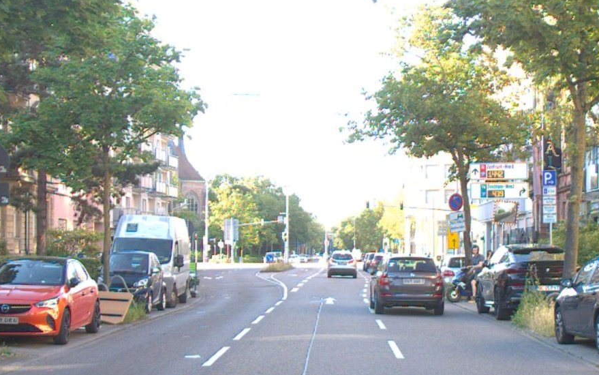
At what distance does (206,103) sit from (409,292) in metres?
6.83

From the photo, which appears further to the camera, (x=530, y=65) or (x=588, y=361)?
(x=530, y=65)

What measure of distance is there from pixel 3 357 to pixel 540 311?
10451 mm

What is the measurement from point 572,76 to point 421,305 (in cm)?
700

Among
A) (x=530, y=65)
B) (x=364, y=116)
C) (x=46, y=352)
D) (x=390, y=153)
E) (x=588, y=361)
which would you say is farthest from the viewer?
(x=390, y=153)

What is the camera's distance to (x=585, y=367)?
1490 cm

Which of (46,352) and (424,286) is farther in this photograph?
(424,286)

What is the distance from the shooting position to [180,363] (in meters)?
15.7

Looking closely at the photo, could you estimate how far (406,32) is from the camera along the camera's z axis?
124 feet

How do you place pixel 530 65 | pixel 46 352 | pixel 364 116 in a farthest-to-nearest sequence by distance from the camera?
1. pixel 364 116
2. pixel 530 65
3. pixel 46 352

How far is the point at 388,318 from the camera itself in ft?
84.1

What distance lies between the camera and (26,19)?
532 inches

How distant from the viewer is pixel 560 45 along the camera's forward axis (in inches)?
825

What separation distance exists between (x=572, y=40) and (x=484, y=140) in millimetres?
15670

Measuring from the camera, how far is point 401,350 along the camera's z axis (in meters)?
17.1

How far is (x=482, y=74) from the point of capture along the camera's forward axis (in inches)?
1420

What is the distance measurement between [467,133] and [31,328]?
19.3m

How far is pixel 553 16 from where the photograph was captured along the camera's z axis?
2095cm

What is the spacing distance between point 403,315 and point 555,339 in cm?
718

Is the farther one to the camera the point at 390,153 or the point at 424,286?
the point at 390,153

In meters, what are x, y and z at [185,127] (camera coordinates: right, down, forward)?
(-2.57, -1.28, 25.22)

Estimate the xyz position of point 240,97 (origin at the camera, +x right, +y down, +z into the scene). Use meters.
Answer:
(-2.66, -3.94, 50.85)

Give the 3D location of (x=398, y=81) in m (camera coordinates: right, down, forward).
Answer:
(3.64, -3.73, 40.68)
